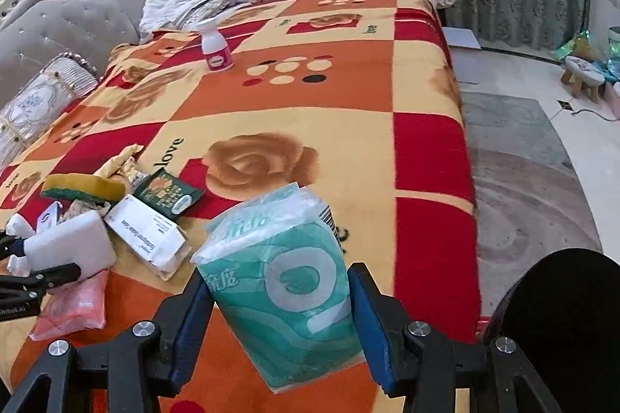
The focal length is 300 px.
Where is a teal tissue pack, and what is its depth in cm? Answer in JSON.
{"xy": [270, 262], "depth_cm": 9.4}
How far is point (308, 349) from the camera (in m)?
0.102
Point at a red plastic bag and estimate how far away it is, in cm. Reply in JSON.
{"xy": [76, 307], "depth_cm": 21.0}
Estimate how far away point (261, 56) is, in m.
0.544
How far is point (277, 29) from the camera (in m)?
0.661
